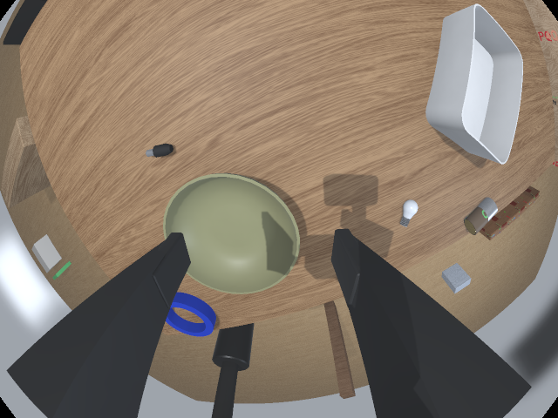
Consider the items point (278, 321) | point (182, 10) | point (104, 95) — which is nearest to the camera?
point (182, 10)

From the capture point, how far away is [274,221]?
9.53 inches

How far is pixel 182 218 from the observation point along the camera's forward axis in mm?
231

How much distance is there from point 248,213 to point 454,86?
0.918 ft

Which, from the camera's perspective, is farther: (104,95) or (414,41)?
(104,95)

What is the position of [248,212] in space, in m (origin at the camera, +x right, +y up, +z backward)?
(-0.036, -0.005, -0.244)

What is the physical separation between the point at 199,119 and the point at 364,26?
21.5 cm

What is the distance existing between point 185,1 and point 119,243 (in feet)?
1.20

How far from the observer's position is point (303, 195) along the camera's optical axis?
0.781 feet

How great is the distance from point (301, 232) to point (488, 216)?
1.005 ft

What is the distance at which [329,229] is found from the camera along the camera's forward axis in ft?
0.84

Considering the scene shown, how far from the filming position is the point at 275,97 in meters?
0.19

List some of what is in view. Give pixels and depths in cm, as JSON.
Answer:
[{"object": "bulb", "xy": [408, 212], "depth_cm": 22.6}, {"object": "plug", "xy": [159, 150], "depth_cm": 20.2}, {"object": "battery", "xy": [480, 216], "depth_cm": 21.7}, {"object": "bin", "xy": [478, 100], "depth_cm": 17.0}, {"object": "bowl", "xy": [234, 232], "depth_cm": 25.5}]

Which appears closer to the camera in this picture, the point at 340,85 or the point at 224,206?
the point at 340,85

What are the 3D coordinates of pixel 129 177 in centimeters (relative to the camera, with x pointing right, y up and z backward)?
(-20.1, 4.3, -22.9)

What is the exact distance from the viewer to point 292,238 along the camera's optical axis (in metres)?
0.23

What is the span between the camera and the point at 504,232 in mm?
1359

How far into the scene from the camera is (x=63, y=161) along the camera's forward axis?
21.4cm
